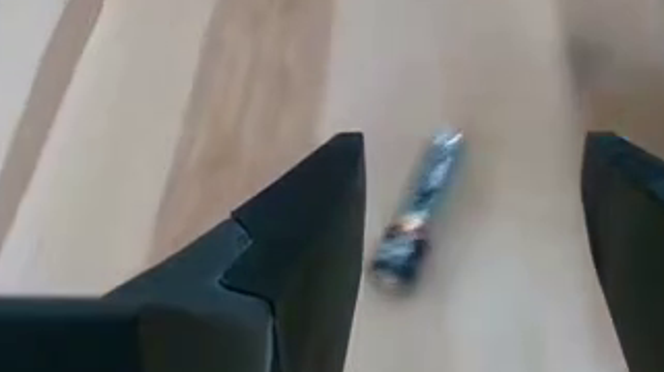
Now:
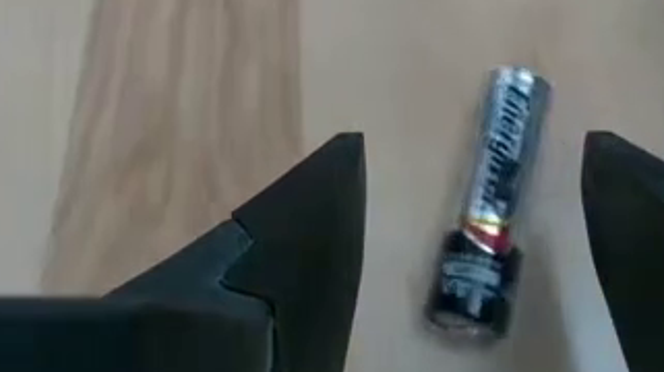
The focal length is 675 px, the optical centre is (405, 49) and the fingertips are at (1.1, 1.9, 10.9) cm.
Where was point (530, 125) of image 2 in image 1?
[452, 165]
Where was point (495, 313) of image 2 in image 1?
[407, 273]
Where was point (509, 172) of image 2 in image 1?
[430, 193]
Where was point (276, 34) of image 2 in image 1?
[308, 96]
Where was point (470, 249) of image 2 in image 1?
[400, 236]
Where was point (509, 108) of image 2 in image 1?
[438, 155]
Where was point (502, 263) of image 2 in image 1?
[416, 245]
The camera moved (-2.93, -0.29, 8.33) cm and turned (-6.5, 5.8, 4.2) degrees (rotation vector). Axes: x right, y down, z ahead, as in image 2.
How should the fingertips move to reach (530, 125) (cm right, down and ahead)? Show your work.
In image 1: (452, 165)
Lens distortion: small
Corrected for the turn = (452, 165) rotated by (6.5, -5.8, -4.2) degrees = (389, 86)
Disparity in x = 389 - 530 = -141 px
Pixels from centre = 389 - 405 = -16 px
Depth = (focal length * move right - pixels from centre * move ahead) / disparity = (675 * (-2.93) - (-16) * 8.33) / (-141) = (-1977.75 - (-133.28)) / (-141) = -1844.47 / (-141) = 13.1 cm
Right of the camera = (x - centre x) * depth / focal length = (530 - 405) * 13.1 / 675 = 2.4 cm
Down from the camera = (y - centre y) * depth / focal length = (125 - 49) * 13.1 / 675 = 1.5 cm
Offset = (right, down, depth) - fingertips = (2.4, 1.5, 13.1) - (1.1, 1.9, 10.9) = (1.3, -0.4, 2.2) cm
Between the fingers? no
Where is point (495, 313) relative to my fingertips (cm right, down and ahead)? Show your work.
In image 1: (407, 273)
Lens distortion: small
Corrected for the turn = (407, 273) rotated by (6.5, -5.8, -4.2) degrees = (353, 193)
Disparity in x = 353 - 495 = -142 px
Pixels from centre = 353 - 405 = -52 px
Depth = (focal length * move right - pixels from centre * move ahead) / disparity = (675 * (-2.93) - (-52) * 8.33) / (-142) = (-1977.75 - (-433.16)) / (-142) = -1544.59 / (-142) = 10.9 cm
Right of the camera = (x - centre x) * depth / focal length = (495 - 405) * 10.9 / 675 = 1.5 cm
Down from the camera = (y - centre y) * depth / focal length = (313 - 49) * 10.9 / 675 = 4.3 cm
Offset = (right, down, depth) - fingertips = (1.5, 4.3, 10.9) - (1.1, 1.9, 10.9) = (0.4, 2.4, 0.0) cm
Between the fingers? no
